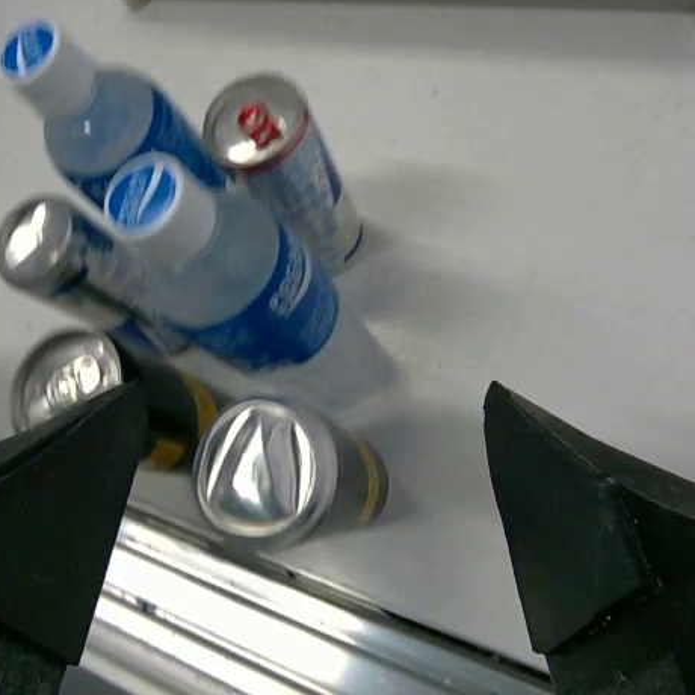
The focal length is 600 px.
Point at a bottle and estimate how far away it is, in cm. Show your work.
Position in the image: (103, 114)
Edges: (54, 163), (150, 82)
Apparent span = √((150 − 54)² + (163 − 82)²) = 126 px
True span ≈ 5.6 cm
Depth = focal length × true span / apparent span = 600 × 5.6 / 126 = 26.7 cm
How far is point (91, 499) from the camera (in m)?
0.119
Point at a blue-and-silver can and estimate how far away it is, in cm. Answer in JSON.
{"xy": [53, 256], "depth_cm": 28.5}
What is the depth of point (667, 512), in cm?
7.2
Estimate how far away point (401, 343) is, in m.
0.366
